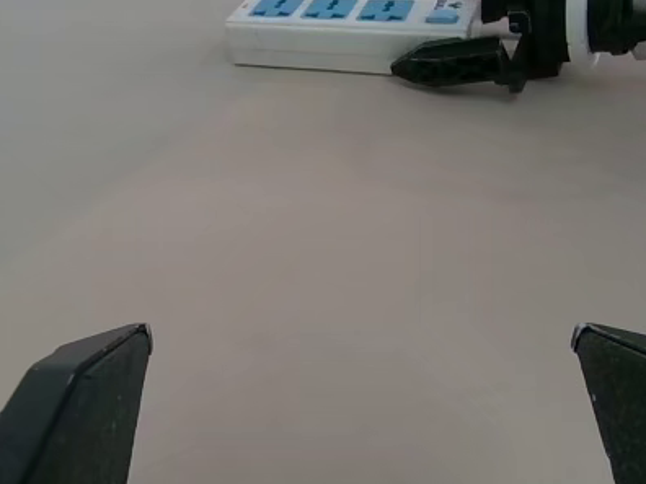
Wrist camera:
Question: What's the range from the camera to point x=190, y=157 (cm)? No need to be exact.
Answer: 41 centimeters.

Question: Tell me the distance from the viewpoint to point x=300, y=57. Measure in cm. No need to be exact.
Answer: 48 centimeters.

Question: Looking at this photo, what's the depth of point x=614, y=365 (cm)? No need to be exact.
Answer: 9 centimeters.

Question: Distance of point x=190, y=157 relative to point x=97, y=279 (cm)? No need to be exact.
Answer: 11 centimeters.

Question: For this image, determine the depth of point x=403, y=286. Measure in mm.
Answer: 307 millimeters.

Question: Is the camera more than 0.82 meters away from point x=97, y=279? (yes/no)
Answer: No.

